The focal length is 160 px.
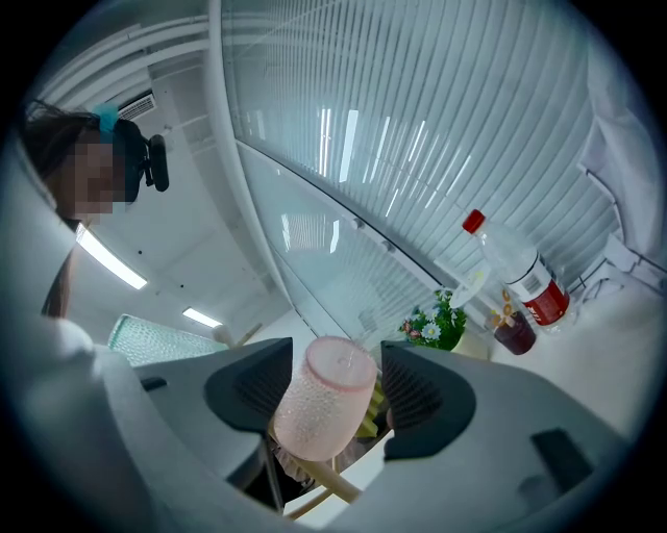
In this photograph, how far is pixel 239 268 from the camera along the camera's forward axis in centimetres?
317.2

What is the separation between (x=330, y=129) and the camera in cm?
35.0

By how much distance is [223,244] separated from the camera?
2519 millimetres

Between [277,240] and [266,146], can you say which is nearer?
[266,146]

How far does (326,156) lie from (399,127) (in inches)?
9.64

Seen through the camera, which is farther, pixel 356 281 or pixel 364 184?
pixel 356 281

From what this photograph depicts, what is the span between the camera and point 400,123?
230 mm

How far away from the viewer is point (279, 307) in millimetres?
4310

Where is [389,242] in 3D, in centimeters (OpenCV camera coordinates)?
(14.0, -5.4, 39.7)

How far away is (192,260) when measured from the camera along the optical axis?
221.2 centimetres

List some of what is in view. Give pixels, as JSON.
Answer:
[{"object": "wooden peg", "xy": [326, 476]}, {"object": "pink cup", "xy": [324, 401]}]

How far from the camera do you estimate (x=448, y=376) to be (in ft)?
0.15

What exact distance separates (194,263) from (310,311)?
2279 millimetres

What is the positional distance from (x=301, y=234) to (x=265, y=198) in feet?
1.62

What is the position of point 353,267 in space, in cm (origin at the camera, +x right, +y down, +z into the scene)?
(7.3, 1.7, 63.0)

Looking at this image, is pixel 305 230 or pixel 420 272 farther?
pixel 305 230

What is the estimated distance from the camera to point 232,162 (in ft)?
3.85

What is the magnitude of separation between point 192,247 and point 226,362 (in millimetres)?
3106
